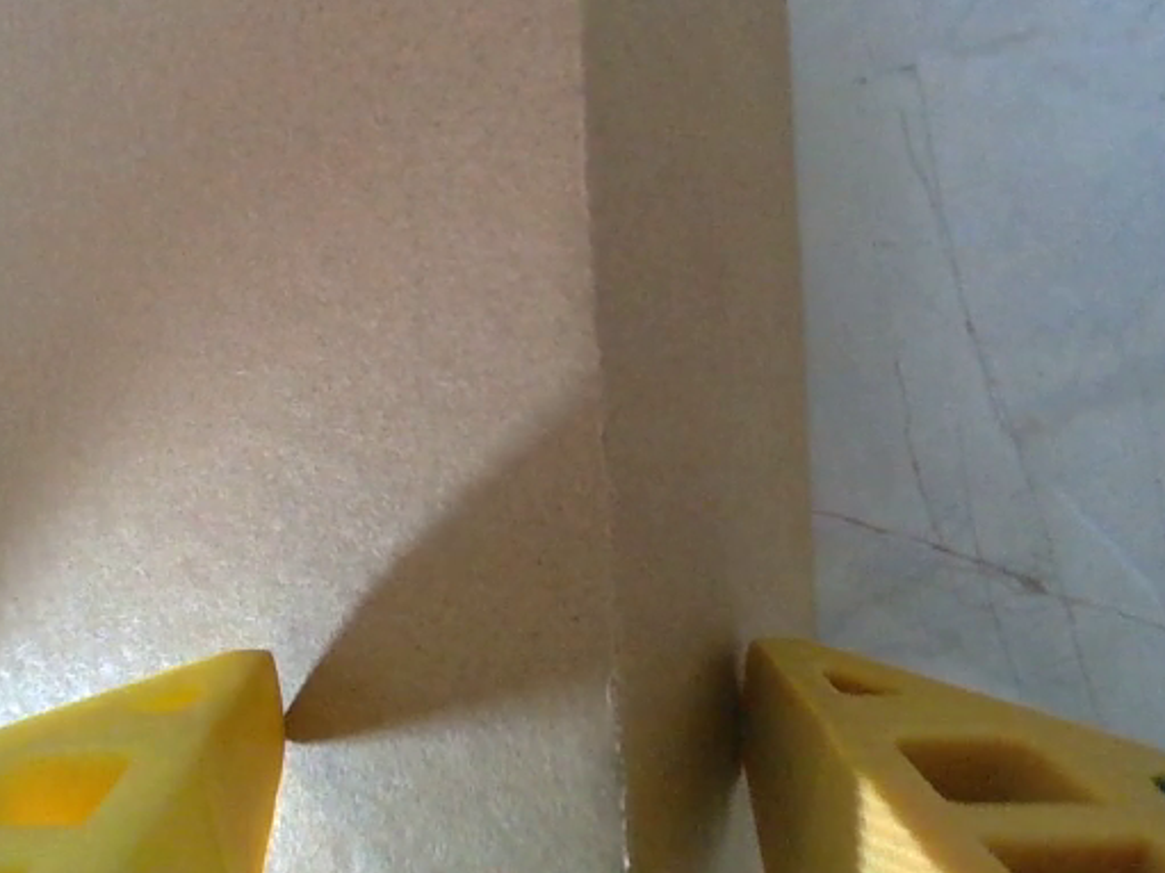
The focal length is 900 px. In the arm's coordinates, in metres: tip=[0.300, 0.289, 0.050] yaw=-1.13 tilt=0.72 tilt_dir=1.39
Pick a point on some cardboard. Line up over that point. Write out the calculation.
Cardboard: pixel (322, 197)
Spot straight below the gripper: (505, 696)
Gap right in the image ≈ -0.011 m
Gap up in the image ≈ 0.052 m
Image right, in the arm's axes = (cos(yaw), sin(yaw)) = (cos(-1.13), sin(-1.13)) = (0.427, -0.904)
Image up, in the arm's axes = (-sin(yaw), cos(yaw)) = (0.904, 0.427)
Move = gap right × image right + gap up × image up = -0.011 × (0.427, -0.904) + 0.052 × (0.904, 0.427) = (0.042, 0.032) m
New position = tip + move = (0.300, 0.289) + (0.042, 0.032) = (0.342, 0.321) m
Distance to move = √(0.042² + 0.032²) = 0.053 m
Already lined up (within 0.02 m)? 0.053 ≥ 0.02, so no
